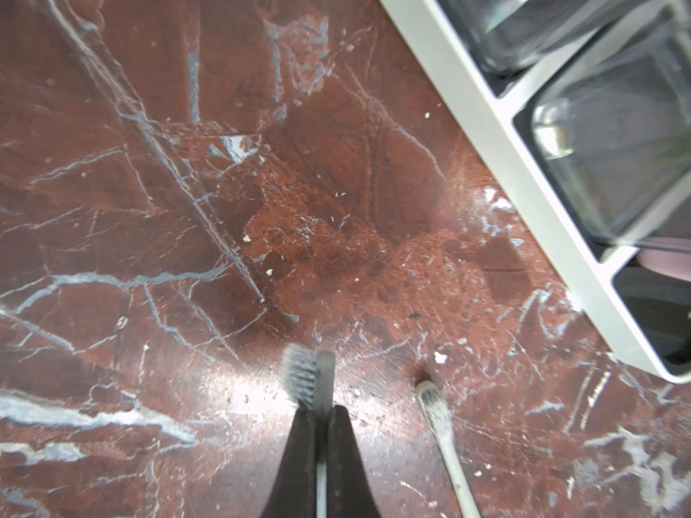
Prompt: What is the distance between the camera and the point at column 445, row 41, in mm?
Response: about 104 millimetres

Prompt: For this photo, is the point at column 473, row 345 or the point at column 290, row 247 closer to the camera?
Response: the point at column 290, row 247

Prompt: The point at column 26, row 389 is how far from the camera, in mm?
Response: about 104 millimetres

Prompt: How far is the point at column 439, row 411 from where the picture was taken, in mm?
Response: about 128 millimetres

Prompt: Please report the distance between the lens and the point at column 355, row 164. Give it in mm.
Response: about 119 millimetres

